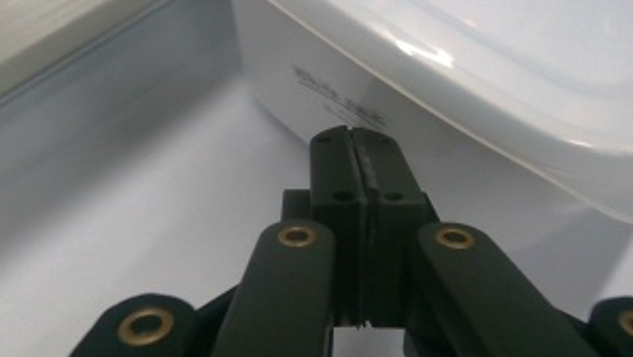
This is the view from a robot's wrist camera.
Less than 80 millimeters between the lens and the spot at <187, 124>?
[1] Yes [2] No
2
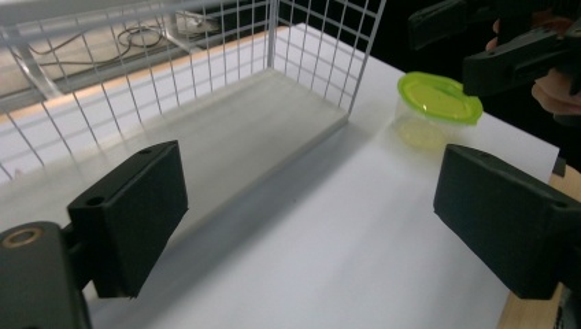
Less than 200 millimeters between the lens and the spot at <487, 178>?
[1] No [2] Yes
2
